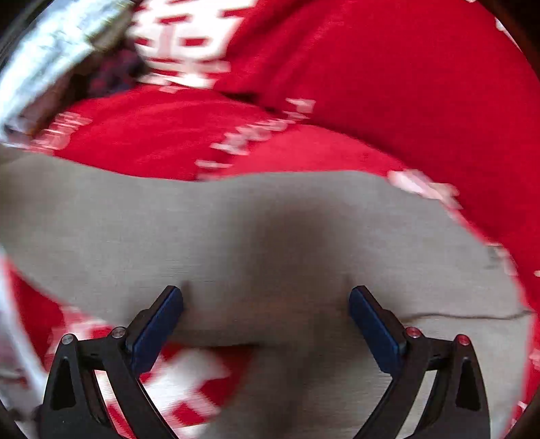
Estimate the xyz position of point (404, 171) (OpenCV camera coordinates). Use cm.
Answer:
(15.9, -5.9, 20.8)

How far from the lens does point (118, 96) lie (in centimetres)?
25.1

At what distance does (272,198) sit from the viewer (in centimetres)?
15.2

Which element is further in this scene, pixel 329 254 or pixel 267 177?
pixel 267 177

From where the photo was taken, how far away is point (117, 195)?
0.152 m

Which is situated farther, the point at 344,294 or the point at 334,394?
the point at 344,294

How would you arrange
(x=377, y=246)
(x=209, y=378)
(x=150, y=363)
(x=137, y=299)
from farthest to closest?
(x=377, y=246)
(x=137, y=299)
(x=209, y=378)
(x=150, y=363)

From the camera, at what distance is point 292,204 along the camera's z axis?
0.489 ft

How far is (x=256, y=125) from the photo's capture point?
0.247 meters

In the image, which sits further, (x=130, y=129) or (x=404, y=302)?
(x=130, y=129)

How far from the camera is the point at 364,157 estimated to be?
0.741 feet

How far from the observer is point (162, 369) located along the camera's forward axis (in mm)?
82

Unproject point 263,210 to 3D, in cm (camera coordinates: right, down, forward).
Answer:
(-0.4, -0.6, 14.6)

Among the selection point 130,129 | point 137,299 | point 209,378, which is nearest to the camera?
point 209,378

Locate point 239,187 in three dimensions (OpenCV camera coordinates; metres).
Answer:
(-0.023, -0.024, 0.159)

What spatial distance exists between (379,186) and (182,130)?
223 millimetres

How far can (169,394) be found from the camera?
7.3cm

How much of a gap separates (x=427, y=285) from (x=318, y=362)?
100 mm

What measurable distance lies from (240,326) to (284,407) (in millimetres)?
53

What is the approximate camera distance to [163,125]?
8.68 inches

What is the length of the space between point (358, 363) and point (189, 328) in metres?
0.099

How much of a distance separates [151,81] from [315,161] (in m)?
0.334

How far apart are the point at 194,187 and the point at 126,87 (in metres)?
0.329
